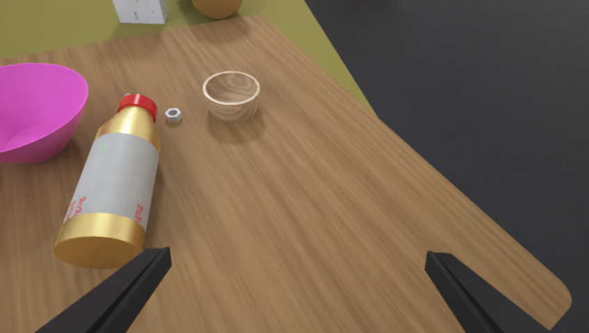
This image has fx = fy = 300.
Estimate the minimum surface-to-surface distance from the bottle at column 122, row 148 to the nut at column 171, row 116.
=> about 0.012 meters
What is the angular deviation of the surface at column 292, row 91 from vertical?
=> about 90 degrees
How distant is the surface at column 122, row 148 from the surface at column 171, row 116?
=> about 0.087 meters
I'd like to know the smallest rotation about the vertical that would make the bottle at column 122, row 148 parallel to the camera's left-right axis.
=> about 81 degrees
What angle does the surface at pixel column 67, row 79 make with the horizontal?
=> about 58 degrees
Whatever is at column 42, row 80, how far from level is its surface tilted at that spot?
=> about 55 degrees
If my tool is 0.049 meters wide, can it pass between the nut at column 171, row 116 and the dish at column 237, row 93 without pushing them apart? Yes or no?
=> no
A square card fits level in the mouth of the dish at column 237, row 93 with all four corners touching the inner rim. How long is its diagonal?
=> about 0.050 meters
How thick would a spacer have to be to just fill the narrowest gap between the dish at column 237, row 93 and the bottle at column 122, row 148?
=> about 0.044 meters
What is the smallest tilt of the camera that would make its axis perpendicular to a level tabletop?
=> about 40 degrees
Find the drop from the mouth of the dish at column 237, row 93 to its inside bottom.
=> about 0.021 meters
